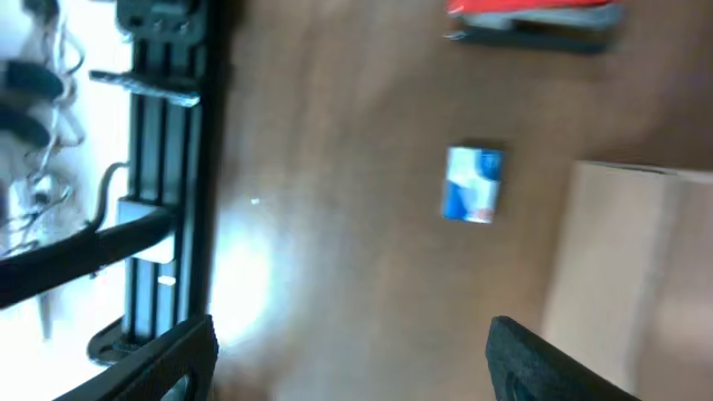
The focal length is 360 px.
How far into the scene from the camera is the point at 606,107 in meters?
0.246

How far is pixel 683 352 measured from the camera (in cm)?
26.6

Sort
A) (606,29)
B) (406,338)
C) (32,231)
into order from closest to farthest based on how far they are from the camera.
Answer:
1. (606,29)
2. (406,338)
3. (32,231)

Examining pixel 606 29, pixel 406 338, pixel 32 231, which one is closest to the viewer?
pixel 606 29

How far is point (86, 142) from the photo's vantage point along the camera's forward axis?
0.310 m

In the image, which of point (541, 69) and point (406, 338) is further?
point (406, 338)

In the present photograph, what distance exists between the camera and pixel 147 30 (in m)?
0.258

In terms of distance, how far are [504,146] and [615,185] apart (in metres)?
0.074

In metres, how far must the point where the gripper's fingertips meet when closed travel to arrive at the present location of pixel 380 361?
0.235

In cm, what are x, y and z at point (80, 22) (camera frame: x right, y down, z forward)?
(-22.2, -14.4, 29.1)

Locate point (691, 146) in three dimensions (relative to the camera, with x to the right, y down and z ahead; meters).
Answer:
(0.229, -0.036, 0.243)

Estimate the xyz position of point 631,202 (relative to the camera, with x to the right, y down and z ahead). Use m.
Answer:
(0.154, 0.002, 0.198)

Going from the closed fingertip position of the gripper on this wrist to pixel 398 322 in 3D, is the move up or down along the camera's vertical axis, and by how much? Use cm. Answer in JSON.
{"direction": "down", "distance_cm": 6.6}

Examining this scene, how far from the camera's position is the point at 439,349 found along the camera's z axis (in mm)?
295

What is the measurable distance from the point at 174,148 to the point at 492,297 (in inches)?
10.78

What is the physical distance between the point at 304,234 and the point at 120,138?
0.581 ft

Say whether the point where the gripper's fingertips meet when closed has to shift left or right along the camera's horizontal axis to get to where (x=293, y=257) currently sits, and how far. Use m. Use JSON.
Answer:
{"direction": "left", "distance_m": 0.049}

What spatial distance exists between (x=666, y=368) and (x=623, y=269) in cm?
14.0

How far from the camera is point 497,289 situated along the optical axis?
0.916ft

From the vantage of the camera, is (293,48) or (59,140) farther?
(59,140)

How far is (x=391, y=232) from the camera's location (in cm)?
28.4

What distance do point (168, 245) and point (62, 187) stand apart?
0.124 metres

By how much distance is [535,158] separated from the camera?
0.850ft

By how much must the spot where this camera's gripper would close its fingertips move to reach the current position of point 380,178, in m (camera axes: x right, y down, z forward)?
(0.021, -0.050, 0.184)

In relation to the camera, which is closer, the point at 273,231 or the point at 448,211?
the point at 448,211

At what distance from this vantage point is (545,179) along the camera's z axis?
0.260m

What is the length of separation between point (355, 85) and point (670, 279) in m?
0.268
